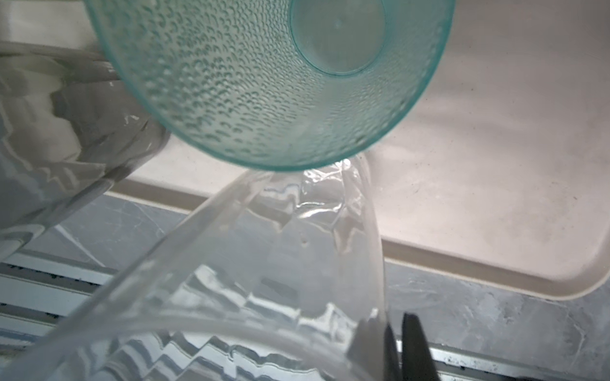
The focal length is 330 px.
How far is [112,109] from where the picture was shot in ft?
0.562

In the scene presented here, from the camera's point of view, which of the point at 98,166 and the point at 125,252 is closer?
the point at 98,166

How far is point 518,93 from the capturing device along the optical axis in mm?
159

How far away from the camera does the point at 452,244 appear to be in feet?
0.664

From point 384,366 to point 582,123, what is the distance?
0.583 ft

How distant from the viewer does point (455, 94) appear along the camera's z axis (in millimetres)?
168

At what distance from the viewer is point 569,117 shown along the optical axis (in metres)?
0.157

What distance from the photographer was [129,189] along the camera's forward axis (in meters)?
0.233

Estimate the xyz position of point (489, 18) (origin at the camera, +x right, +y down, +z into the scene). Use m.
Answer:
(0.098, -0.087, 0.149)

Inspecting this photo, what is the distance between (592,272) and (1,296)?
39.2 cm

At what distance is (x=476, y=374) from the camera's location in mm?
238

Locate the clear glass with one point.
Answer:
(205, 318)

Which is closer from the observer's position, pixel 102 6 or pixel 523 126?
pixel 102 6

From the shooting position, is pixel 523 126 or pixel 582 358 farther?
pixel 582 358

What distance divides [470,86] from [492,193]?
0.065 m

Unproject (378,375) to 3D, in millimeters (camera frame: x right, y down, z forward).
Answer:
(17, 37, 74)

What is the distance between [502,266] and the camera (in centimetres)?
20.0

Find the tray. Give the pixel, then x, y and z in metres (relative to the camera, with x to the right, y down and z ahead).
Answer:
[558, 117], at (0.146, -0.039, 0.158)

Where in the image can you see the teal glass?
(256, 16)

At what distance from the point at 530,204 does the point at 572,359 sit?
130mm
